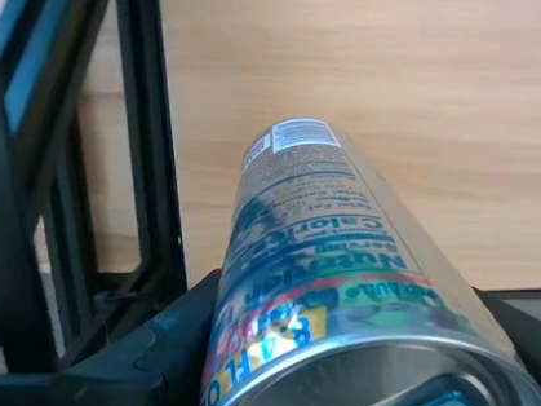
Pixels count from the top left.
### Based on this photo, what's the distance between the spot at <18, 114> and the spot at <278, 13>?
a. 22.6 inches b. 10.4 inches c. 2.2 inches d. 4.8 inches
d

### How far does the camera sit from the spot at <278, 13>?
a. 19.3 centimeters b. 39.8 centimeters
a

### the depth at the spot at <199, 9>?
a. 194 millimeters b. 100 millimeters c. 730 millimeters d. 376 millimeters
a

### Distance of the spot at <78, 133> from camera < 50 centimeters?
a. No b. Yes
b

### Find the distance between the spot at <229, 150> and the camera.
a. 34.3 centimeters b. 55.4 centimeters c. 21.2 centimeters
c

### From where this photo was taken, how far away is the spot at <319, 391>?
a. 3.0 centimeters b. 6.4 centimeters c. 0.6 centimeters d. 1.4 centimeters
b

